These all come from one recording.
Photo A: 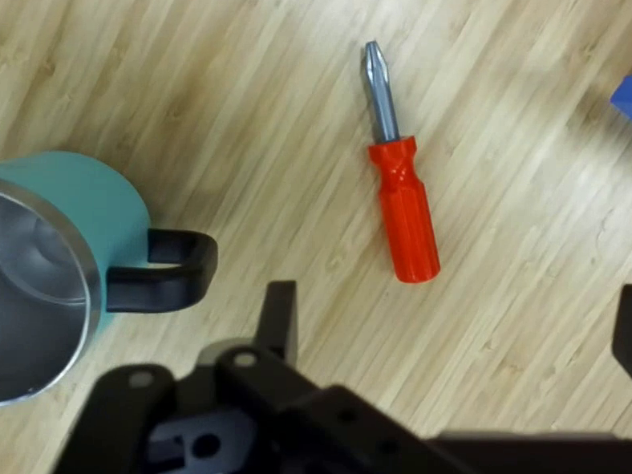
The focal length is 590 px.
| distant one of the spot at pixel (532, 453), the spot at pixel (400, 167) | the spot at pixel (400, 167) |
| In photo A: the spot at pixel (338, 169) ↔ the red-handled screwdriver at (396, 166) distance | 1.4 inches |
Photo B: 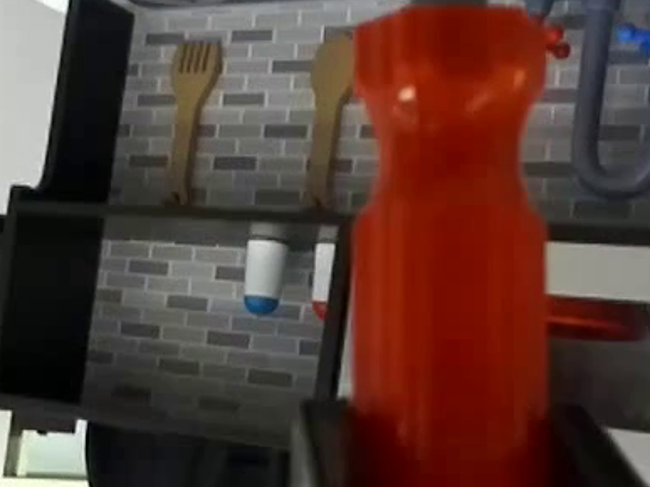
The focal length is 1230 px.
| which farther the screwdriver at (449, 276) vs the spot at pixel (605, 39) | the spot at pixel (605, 39) |
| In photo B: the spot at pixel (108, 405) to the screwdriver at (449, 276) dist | 38.0 inches |
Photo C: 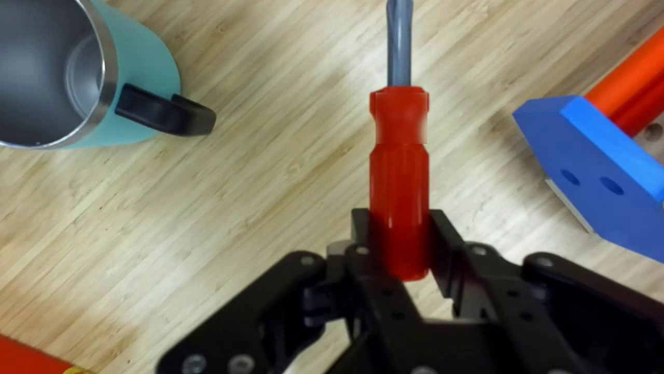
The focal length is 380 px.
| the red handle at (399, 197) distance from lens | 6.0 inches |
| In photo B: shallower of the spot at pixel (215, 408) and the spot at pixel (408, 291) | the spot at pixel (408, 291) |
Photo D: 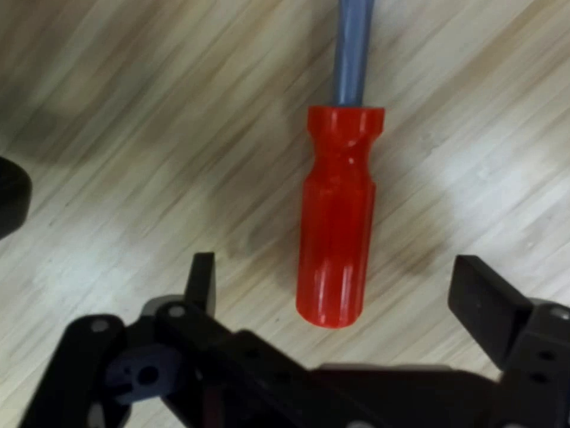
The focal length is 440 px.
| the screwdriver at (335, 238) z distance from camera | 6.0 inches |
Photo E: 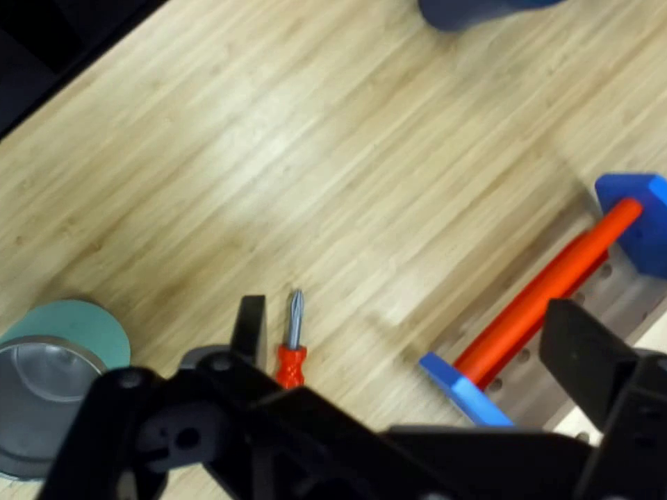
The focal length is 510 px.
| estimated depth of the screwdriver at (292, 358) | 17.0 inches |
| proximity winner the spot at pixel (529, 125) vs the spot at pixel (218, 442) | the spot at pixel (218, 442) |
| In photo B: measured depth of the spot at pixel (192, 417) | 41.4 inches |
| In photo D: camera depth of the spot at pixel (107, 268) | 6.8 inches |
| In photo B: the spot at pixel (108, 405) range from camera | 42.8 inches |
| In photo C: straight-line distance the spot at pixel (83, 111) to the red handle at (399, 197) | 9.9 inches |
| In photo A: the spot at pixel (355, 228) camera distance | 13.1 inches |
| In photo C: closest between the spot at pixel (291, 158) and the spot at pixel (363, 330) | the spot at pixel (363, 330) |
